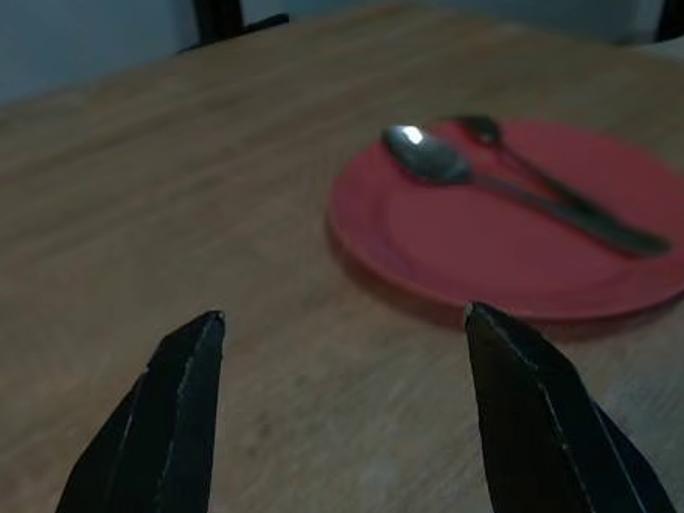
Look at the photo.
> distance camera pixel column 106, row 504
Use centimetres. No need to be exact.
7 cm
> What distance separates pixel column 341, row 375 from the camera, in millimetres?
273 mm
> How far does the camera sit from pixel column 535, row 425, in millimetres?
82 mm
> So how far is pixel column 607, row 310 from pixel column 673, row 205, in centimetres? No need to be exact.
11 cm
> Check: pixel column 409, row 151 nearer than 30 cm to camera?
no
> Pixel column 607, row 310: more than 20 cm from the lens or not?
yes
